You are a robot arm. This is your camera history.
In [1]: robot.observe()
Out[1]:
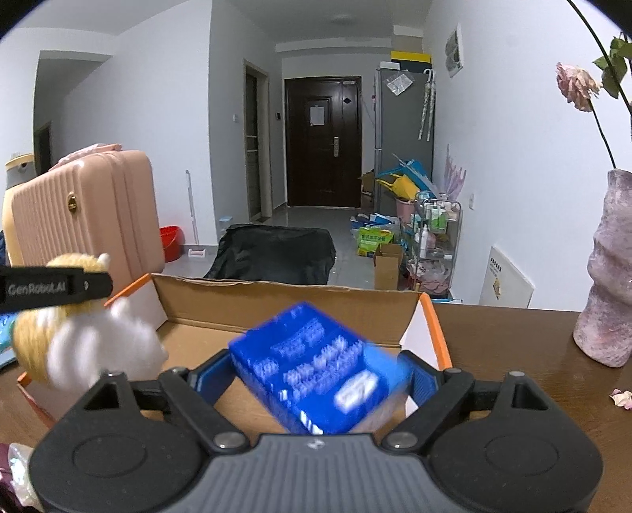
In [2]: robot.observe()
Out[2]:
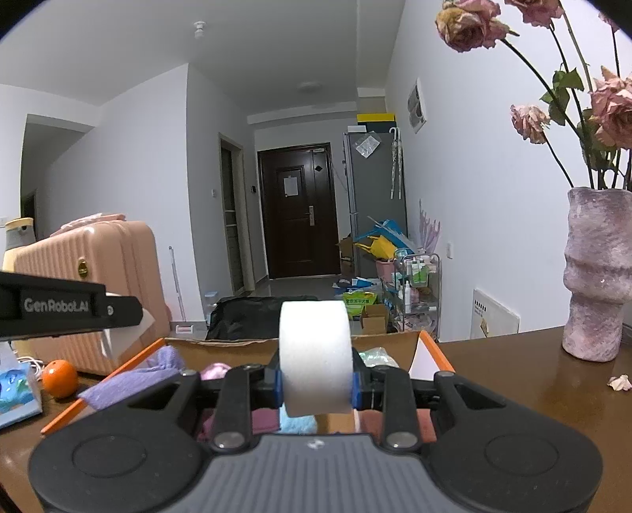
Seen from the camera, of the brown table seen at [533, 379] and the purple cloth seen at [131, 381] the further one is the brown table.
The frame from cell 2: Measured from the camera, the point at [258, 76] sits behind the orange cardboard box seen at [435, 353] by 8 ft.
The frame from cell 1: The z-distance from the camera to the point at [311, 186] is 15 ft.
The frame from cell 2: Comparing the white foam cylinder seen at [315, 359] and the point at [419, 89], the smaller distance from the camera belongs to the white foam cylinder seen at [315, 359].
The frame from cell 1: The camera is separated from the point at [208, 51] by 6 ft.
